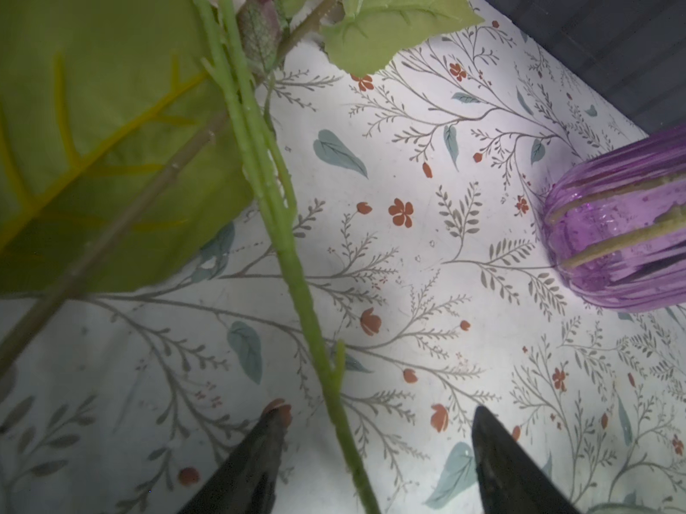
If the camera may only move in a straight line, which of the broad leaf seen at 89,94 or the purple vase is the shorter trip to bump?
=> the broad leaf
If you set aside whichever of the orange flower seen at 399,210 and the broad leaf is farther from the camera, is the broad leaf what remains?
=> yes
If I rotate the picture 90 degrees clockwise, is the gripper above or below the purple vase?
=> above
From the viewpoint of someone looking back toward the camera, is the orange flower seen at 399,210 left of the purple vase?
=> no
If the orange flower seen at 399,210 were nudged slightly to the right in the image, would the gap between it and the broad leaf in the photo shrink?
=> no
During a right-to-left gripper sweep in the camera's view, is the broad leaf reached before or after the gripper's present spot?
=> after
